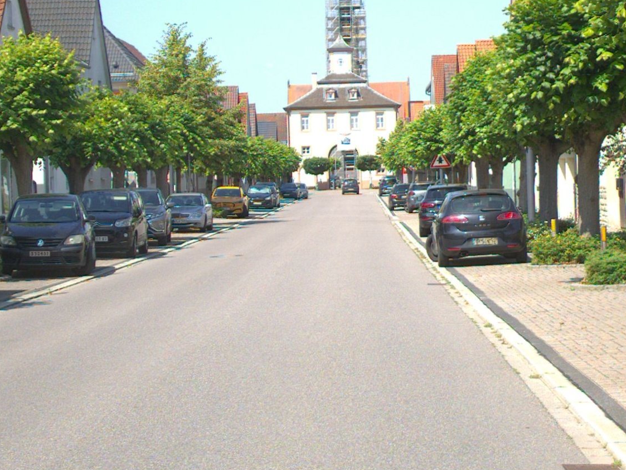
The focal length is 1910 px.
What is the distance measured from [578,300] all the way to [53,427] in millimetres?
12859

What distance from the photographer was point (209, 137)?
2899 inches

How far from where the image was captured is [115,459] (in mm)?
10839

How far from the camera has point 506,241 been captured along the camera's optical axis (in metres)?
36.3

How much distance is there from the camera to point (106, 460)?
10.8 m

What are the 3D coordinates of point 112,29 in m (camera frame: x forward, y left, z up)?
(78.22, 8.20, 8.32)

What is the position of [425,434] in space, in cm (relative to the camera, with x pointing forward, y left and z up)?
(1181, -69, -122)

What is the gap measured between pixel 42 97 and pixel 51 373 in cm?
2684

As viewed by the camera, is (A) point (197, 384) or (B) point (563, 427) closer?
(B) point (563, 427)

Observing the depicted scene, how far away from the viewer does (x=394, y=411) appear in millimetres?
13188

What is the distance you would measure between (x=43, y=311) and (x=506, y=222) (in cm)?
1277

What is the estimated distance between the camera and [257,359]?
1693cm

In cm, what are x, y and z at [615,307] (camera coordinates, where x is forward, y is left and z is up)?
(2250, -357, -85)

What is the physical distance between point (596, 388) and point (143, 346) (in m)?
5.78

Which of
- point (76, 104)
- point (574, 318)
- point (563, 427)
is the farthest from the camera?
point (76, 104)

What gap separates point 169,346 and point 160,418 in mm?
5766

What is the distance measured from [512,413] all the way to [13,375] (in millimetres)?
5175

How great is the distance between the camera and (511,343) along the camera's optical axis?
18.6 metres

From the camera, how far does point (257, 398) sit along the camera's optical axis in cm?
1389

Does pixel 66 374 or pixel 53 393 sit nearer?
pixel 53 393

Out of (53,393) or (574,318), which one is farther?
(574,318)

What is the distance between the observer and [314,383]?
15.0 meters

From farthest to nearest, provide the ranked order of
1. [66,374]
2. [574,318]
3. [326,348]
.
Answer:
1. [574,318]
2. [326,348]
3. [66,374]
